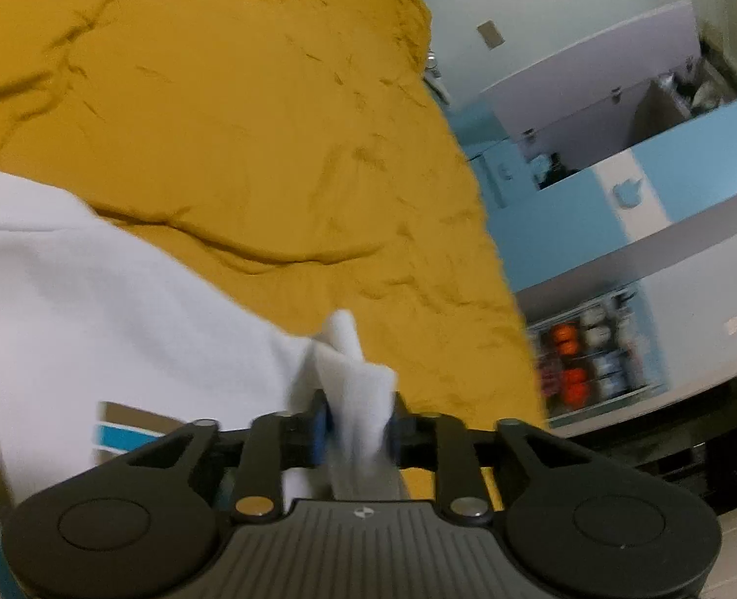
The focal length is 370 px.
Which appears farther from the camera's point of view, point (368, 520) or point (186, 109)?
point (186, 109)

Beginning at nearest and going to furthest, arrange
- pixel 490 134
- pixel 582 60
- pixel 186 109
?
pixel 186 109, pixel 582 60, pixel 490 134

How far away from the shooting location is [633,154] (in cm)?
130.3

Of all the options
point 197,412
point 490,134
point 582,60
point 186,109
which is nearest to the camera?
point 197,412

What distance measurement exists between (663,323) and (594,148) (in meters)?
1.142

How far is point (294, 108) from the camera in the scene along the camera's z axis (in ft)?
1.082

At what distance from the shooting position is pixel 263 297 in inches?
8.88

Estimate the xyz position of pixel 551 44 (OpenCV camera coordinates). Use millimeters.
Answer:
(1083, -1525, 1599)

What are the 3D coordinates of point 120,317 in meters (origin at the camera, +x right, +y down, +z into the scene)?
(-0.106, 0.006, 0.131)

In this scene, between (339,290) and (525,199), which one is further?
(525,199)

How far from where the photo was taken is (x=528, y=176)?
1701 millimetres

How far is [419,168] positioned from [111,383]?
1.640 feet

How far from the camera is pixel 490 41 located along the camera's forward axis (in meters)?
1.654

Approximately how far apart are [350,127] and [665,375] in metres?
2.158

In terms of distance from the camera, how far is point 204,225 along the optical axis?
20.5 cm

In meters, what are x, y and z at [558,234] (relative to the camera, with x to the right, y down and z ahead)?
(0.880, -0.310, 1.541)

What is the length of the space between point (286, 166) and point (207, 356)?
19.1 cm

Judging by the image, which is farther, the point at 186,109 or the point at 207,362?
the point at 186,109

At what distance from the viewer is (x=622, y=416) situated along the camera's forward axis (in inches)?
61.58

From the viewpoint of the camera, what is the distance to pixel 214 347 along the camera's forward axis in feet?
0.502

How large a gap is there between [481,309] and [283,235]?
1.080ft

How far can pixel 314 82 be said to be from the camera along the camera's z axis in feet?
1.282

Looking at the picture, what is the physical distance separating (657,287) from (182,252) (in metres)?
2.290
